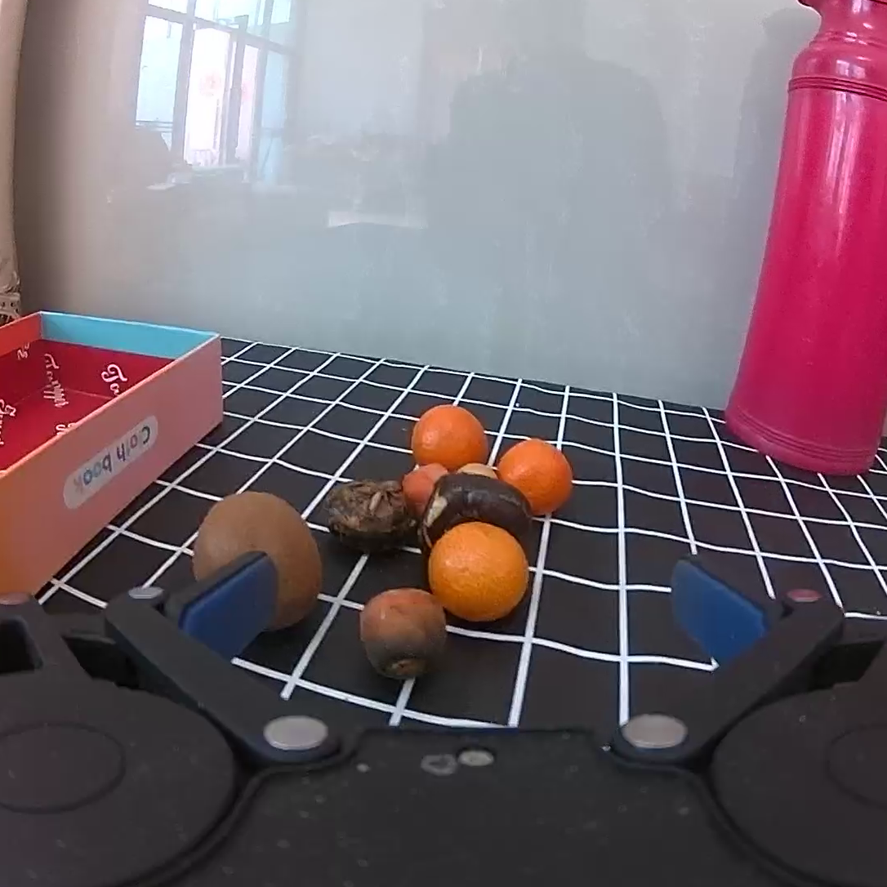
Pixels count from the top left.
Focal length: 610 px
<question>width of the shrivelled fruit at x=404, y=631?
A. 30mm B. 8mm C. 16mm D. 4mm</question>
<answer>A. 30mm</answer>
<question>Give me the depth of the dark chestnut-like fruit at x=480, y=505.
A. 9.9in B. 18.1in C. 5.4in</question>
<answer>A. 9.9in</answer>
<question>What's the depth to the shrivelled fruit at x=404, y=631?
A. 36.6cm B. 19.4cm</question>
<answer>B. 19.4cm</answer>
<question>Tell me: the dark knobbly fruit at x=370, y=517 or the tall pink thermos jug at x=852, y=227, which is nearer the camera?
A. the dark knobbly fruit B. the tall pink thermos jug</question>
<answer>A. the dark knobbly fruit</answer>
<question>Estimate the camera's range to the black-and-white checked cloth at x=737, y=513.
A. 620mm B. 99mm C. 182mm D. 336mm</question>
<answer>D. 336mm</answer>
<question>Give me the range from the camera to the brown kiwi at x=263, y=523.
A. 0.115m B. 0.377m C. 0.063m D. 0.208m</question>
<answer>D. 0.208m</answer>
